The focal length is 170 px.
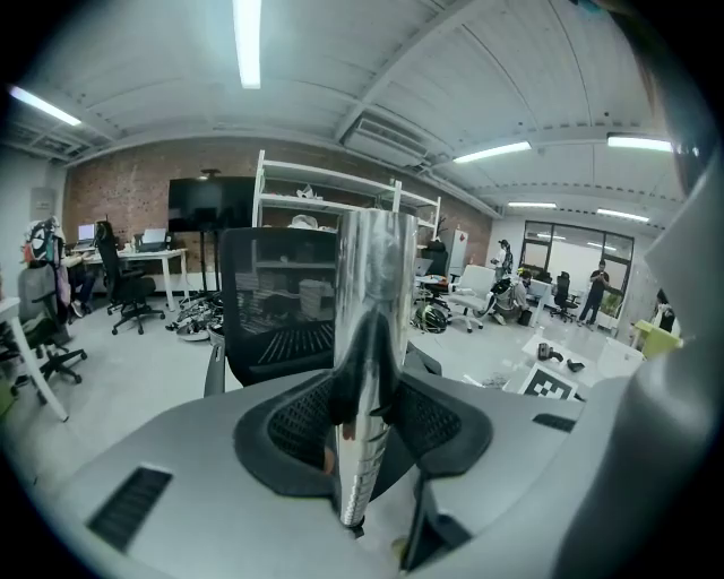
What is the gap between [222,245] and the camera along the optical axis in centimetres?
43.6

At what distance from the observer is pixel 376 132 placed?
2.151m

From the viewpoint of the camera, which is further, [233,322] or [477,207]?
[477,207]

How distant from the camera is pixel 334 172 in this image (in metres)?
2.163

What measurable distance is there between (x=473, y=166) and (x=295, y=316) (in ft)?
15.408

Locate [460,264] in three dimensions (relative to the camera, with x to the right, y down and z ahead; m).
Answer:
(2.583, -0.608, 4.053)

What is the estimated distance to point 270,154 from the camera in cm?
223.7

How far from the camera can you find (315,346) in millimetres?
604

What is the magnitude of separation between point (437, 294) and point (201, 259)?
13.018 ft

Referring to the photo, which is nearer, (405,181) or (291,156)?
(291,156)

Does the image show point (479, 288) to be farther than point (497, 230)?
No

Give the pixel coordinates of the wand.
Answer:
(372,329)

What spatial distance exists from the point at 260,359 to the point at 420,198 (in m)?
3.368

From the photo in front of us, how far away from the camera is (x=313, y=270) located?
61.1 cm

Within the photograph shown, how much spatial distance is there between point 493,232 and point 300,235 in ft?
24.394

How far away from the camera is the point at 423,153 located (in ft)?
8.471

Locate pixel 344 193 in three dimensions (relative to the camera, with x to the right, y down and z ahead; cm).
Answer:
(-29.9, -171.8, 291.3)

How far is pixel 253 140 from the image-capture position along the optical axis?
2.045 meters
